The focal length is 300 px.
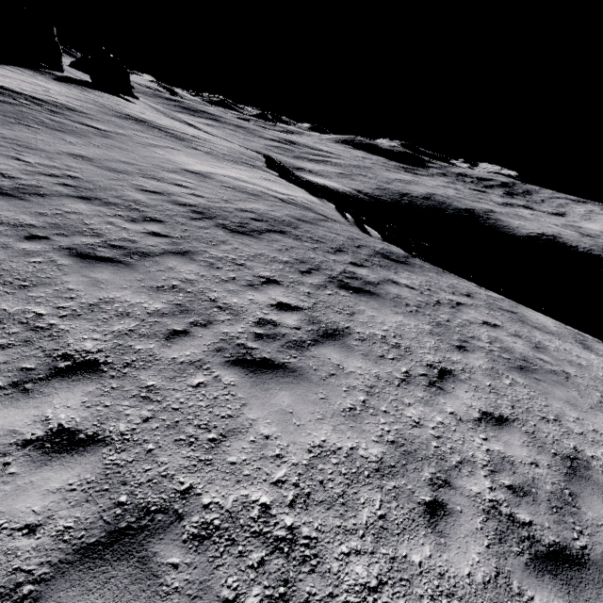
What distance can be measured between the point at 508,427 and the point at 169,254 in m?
7.39

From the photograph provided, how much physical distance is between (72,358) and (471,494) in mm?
5240

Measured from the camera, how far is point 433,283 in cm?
1023

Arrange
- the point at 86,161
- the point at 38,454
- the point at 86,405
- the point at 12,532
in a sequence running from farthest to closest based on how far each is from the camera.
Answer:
the point at 86,161 > the point at 86,405 > the point at 38,454 > the point at 12,532

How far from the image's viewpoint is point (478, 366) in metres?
6.18

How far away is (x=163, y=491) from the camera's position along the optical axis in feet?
9.32

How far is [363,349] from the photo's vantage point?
5.69 meters

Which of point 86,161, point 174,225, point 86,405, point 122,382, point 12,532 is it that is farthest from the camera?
point 86,161

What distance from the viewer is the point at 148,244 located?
7137mm

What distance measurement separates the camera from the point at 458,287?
34.7 ft

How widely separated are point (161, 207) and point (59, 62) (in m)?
50.9

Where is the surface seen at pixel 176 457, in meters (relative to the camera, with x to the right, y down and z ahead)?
(-1.30, 1.62, 3.14)

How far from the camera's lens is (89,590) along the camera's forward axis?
219cm

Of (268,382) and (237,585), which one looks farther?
(268,382)

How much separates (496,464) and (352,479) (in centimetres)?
221

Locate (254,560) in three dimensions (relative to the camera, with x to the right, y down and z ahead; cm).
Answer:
(-40, 221, 257)

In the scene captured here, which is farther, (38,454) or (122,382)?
(122,382)

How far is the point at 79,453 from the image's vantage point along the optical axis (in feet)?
9.64

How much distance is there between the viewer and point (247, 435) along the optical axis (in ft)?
11.6

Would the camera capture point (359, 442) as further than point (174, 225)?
No

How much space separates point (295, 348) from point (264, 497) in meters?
2.48

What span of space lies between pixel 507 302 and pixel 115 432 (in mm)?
12112

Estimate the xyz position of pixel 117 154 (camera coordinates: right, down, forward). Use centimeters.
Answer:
(-863, -686, 1412)
